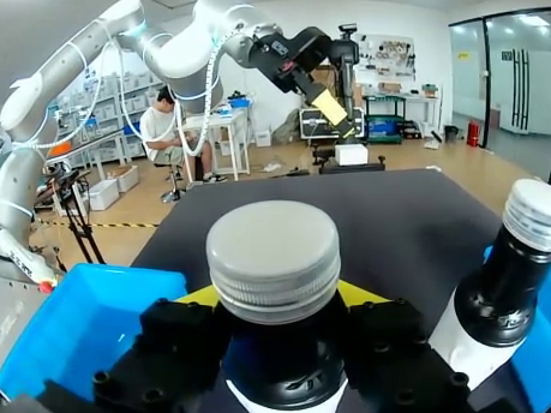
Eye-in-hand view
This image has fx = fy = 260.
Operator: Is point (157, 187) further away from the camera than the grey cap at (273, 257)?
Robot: yes
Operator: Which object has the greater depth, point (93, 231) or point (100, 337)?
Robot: That's point (93, 231).
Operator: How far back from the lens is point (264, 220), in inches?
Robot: Estimated at 3.4 inches.
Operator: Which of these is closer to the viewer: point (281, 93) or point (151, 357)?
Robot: That's point (151, 357).
